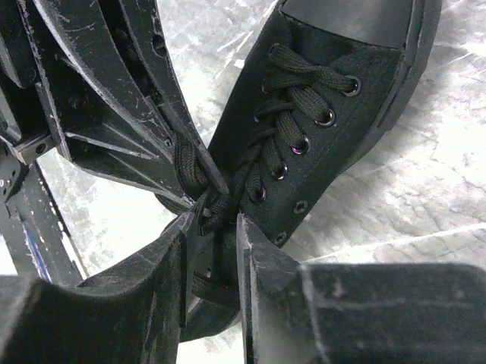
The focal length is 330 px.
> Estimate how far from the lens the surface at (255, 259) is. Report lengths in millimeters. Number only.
91
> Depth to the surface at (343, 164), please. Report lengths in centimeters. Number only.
16
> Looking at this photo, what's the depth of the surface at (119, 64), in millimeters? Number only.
126
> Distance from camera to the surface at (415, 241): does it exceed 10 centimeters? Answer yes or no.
Yes
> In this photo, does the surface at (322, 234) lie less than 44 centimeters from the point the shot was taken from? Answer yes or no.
Yes
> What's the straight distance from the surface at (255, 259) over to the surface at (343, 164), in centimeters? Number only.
9
